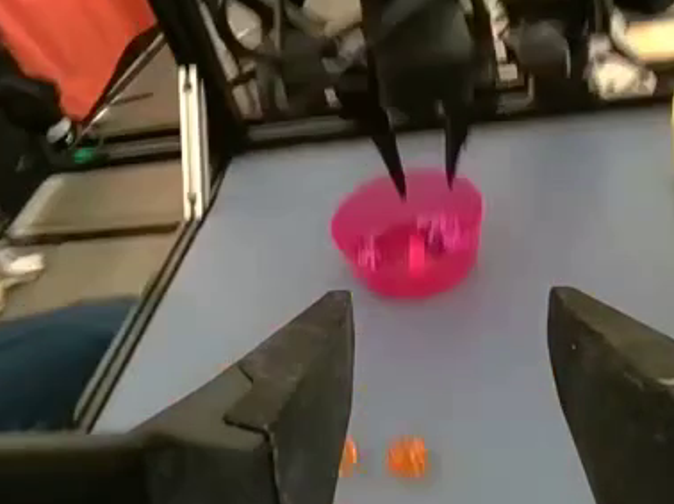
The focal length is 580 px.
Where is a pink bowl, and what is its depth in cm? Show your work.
Location: (405, 239)
Edge pixels: (332, 233), (478, 233)
Size in pixels = 478 - 332 = 146 px
True size: about 11.6 cm
Distance = focal length * true size / size in pixels = 580 * 11.6 / 146 = 46.1 cm
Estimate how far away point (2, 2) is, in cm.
221.9
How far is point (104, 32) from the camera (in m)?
2.824
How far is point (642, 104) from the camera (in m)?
0.565
